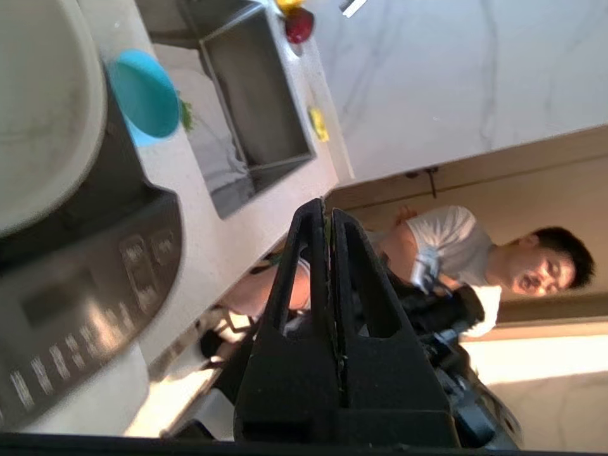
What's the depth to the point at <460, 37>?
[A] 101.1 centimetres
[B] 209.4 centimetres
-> A
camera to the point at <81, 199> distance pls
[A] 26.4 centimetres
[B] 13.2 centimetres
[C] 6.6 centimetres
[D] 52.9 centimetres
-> A
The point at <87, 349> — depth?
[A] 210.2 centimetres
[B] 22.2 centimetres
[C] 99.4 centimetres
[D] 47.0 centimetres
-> B
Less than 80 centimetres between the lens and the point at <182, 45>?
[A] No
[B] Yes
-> A
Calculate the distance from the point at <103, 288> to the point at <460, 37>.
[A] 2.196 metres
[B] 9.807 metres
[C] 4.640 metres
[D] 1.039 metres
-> D
